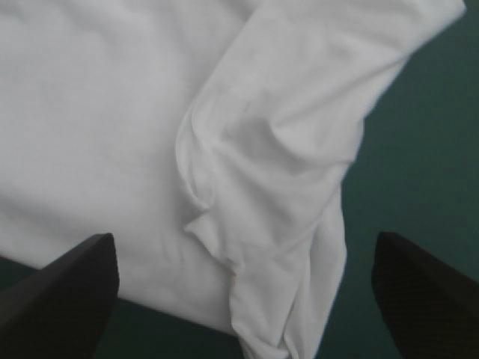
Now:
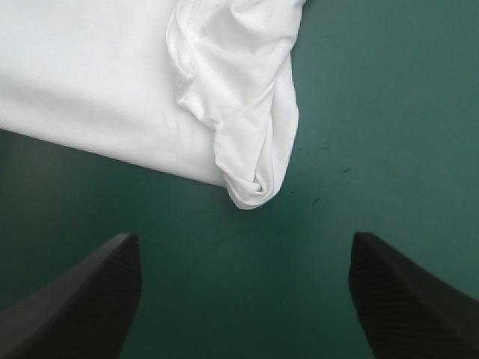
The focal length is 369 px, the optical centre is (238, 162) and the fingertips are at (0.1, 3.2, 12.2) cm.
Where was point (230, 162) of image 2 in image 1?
[250, 320]
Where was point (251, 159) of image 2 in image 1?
[279, 316]
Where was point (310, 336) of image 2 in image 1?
out of view
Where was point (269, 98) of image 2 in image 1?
[309, 237]
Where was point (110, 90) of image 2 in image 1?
[94, 202]
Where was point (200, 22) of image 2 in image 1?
[223, 122]
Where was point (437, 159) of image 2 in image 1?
out of view
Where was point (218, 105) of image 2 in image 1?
[239, 242]
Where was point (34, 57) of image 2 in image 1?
out of view
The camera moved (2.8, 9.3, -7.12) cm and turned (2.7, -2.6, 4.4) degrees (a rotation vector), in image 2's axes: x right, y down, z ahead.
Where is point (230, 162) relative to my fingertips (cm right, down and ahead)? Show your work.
Match in image 1: (250, 320)
Lens distortion: small
Without the rotation = (250, 320) rotated by (-2.7, 2.6, -4.4) degrees = (280, 339)
Shift in y = 339 − 162 = 177 px
Pixels from centre = 339 − 162 = 177 px
Depth = (focal length × move down − pixels from centre × move ahead) / shift = (369 × 9.3 − 177 × (-7.12)) / 177 = (3431.7 − (-1260.24)) / 177 = 4691.94 / 177 = 26.5 cm
Right of the camera = (x − centre x) × depth / focal length = (230 − 238) × 26.5 / 369 = -0.6 cm
Down from the camera = (y − centre y) × depth / focal length = (162 − 162) × 26.5 / 369 = 0.0 cm
From the fingertips = (right, down, depth) − fingertips = (-0.6, 0.0, 26.5) − (0.1, 3.2, 12.2) = (-0.7, -3.2, 14.3) cm
Between the fingers? no
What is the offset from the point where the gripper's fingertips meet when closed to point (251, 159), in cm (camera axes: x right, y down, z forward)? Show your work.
Match in image 1: (279, 316)
Lens distortion: small
Without the rotation = (279, 316) rotated by (-2.7, 2.6, -4.4) degrees = (310, 334)
Shift in y = 334 − 159 = 175 px
Pixels from centre = 334 − 162 = 172 px
Depth = (focal length × move down − pixels from centre × move ahead) / shift = (369 × 9.3 − 172 × (-7.12)) / 175 = (3431.7 − (-1224.64)) / 175 = 4656.34 / 175 = 26.6 cm
Right of the camera = (x − centre x) × depth / focal length = (251 − 238) × 26.6 / 369 = 0.9 cm
Down from the camera = (y − centre y) × depth / focal length = (159 − 162) × 26.6 / 369 = -0.2 cm
From the fingertips = (right, down, depth) − fingertips = (0.9, -0.2, 26.6) − (0.1, 3.2, 12.2) = (0.8, -3.4, 14.4) cm
Between the fingers? no
